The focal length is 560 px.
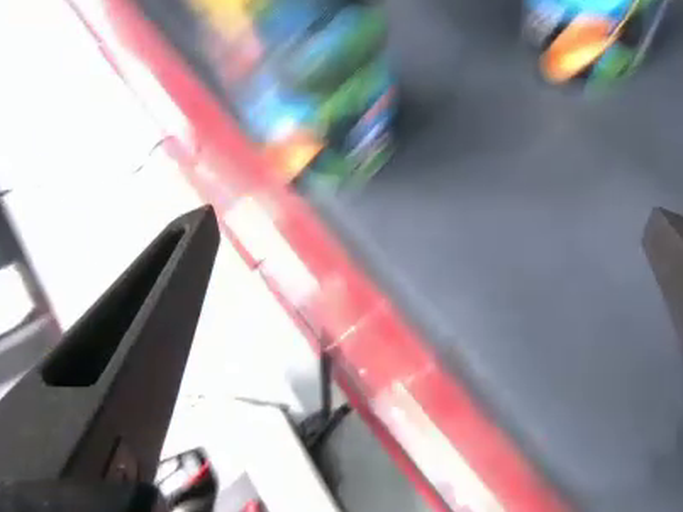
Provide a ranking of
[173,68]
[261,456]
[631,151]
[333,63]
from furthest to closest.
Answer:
[261,456] > [173,68] > [631,151] > [333,63]

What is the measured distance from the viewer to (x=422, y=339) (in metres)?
0.25

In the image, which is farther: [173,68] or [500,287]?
[173,68]

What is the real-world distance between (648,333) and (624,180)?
0.259ft

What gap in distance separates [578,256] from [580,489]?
0.10 m

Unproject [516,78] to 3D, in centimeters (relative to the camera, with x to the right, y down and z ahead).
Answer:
(9.7, -9.9, 30.4)

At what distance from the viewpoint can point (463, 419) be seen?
23.5 cm

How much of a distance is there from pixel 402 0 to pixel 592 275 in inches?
8.25

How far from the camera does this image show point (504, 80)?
30.5cm

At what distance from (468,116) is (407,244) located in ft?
0.28

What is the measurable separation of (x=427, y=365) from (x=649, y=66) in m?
0.21

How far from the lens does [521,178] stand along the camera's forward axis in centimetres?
27.5

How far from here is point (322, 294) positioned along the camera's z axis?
27.5 centimetres

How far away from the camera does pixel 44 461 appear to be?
0.234 ft

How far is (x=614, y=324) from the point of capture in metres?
0.24

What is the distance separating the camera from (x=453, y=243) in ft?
0.87

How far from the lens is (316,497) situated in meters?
0.92

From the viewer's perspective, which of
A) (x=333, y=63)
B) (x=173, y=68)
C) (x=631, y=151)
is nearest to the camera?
(x=333, y=63)

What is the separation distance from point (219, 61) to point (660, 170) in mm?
256

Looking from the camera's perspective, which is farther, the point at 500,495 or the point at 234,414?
the point at 234,414

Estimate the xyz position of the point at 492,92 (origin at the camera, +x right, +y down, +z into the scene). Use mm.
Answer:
(83, -91, 303)

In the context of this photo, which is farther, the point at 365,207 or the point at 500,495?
the point at 365,207

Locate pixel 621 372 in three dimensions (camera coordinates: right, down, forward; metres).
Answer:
(0.118, 0.049, 0.227)
